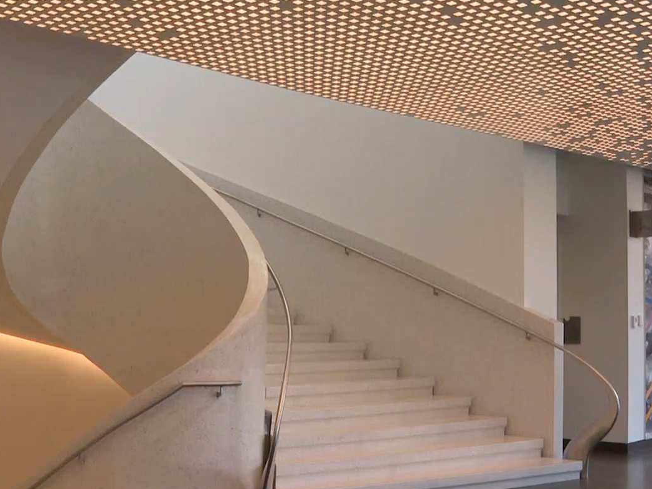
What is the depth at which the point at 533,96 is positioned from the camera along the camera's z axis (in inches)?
266

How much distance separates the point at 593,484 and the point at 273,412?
9.21ft

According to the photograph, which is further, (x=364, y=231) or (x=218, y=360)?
(x=364, y=231)

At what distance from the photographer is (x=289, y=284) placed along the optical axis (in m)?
10.1

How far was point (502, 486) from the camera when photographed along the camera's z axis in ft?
23.7

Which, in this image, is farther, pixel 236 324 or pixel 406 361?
pixel 406 361

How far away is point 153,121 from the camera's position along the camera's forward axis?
12.6 meters

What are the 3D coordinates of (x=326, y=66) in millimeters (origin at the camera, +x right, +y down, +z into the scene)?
(4, -1141, 6096)

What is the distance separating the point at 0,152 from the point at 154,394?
7.63 ft

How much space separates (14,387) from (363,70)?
26.1ft

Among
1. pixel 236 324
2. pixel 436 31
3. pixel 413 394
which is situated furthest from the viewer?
pixel 413 394

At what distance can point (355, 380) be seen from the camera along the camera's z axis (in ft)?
28.3

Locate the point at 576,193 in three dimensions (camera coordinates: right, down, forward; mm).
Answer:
(2706, -554, 10363)

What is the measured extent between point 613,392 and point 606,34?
12.0 feet

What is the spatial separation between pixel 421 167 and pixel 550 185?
129 cm

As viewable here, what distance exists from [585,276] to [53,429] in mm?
6652

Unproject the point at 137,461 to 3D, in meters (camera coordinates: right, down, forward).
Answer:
(-1.14, 1.31, 5.84)

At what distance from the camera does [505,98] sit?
6845 millimetres

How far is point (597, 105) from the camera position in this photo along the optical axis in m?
7.03

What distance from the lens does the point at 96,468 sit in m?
5.86

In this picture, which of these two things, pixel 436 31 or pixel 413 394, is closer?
pixel 436 31

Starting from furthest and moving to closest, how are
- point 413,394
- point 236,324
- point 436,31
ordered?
point 413,394 > point 236,324 > point 436,31

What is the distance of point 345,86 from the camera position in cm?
665
